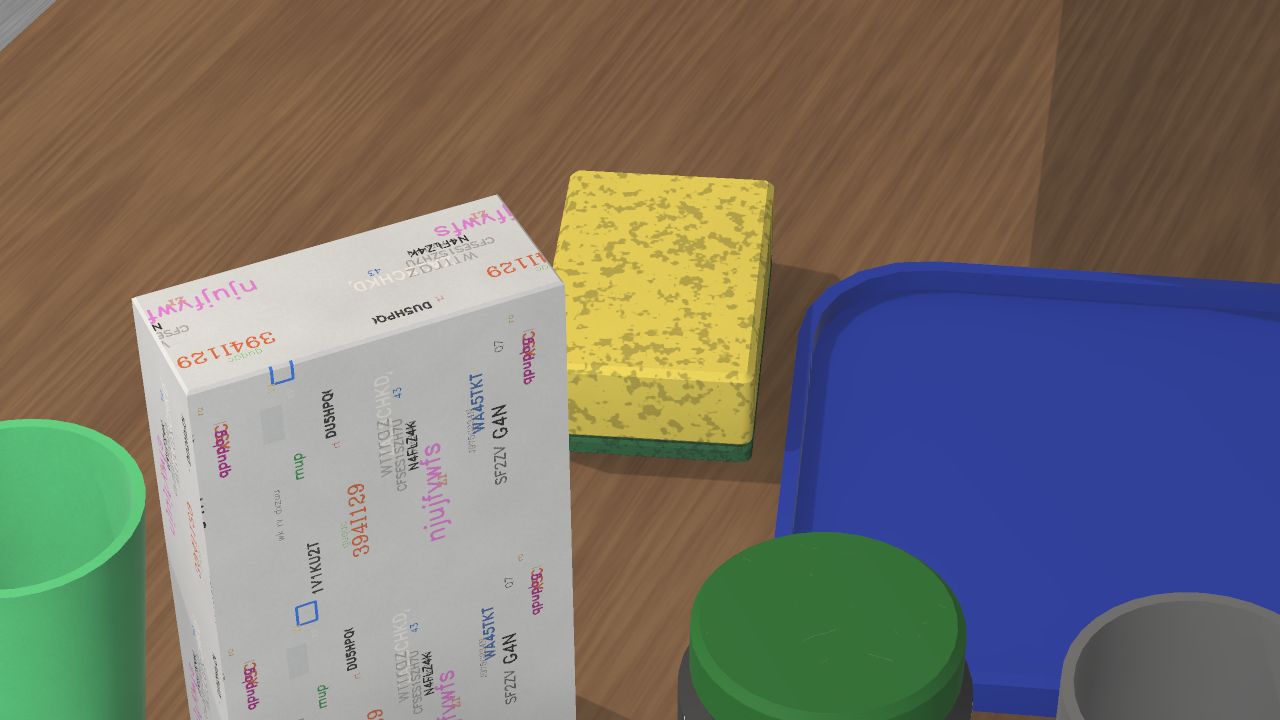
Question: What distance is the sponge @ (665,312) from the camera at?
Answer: 907 millimeters

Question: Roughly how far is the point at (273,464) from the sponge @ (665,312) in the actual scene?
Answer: 227 millimeters

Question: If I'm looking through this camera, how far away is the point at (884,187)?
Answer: 1011 millimeters

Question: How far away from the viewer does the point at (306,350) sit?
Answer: 691 millimeters

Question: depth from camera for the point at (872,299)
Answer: 961 millimeters

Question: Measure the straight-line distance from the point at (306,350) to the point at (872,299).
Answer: 308 millimeters

